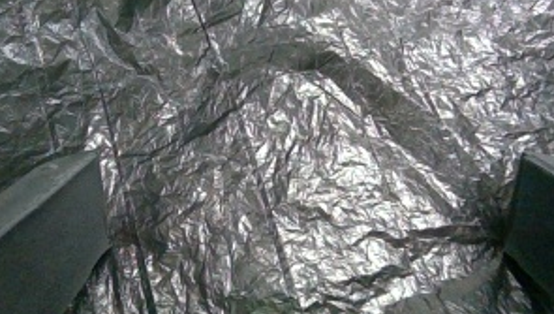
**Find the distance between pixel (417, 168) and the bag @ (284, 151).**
~37 millimeters.

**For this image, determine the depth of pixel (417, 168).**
~115 millimeters.

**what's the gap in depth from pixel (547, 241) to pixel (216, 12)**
~62 millimeters.

